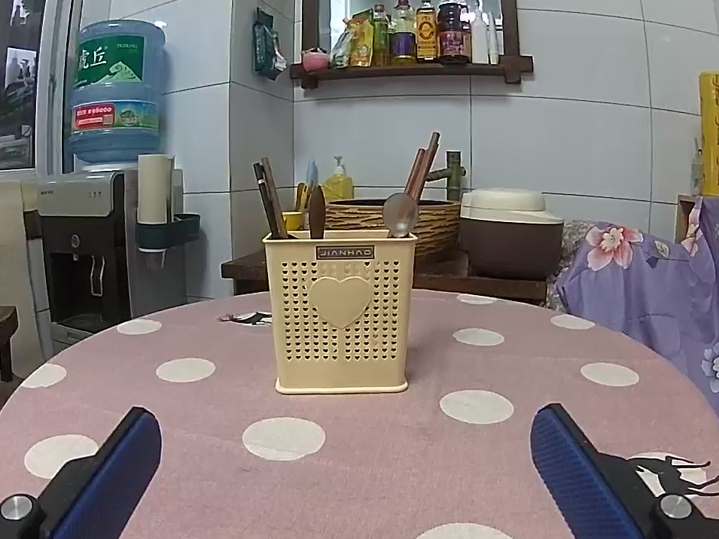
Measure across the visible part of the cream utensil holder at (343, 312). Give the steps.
Actual size ≈ 12.9 cm
Opposite edges: (272, 312), (408, 310)
Apparent size = √((408 - 272)² + (312 - 310)²) = 136 px
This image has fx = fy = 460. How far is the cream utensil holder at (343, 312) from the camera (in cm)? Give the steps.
Distance = focal length × actual size / apparent size = 460 × 12.9 / 136 = 43.6 cm
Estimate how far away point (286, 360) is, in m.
0.448
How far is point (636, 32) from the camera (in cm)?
110.0
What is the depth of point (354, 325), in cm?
43.9
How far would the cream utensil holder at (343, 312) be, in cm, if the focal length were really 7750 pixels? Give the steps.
Distance = focal length × actual size / apparent size = 7750 × 12.9 / 136 = 735.1 cm
